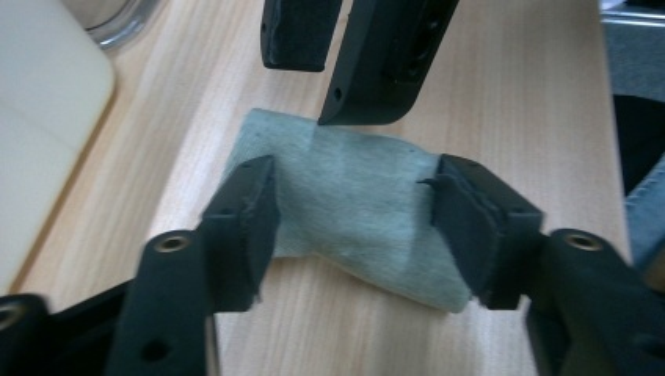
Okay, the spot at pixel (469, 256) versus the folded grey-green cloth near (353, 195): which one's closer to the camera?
the spot at pixel (469, 256)
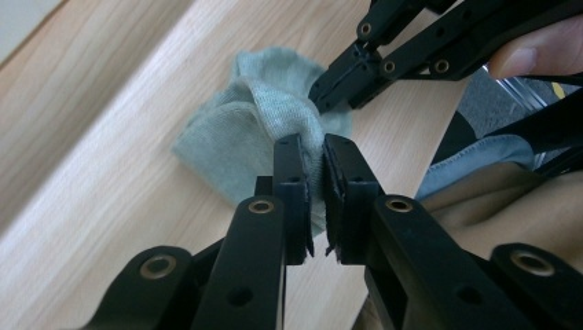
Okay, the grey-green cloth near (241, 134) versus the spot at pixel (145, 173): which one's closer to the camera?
the grey-green cloth near (241, 134)
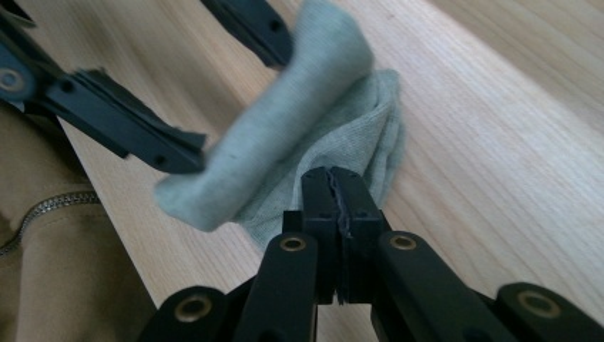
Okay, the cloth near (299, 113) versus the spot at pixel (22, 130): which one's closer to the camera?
the cloth near (299, 113)
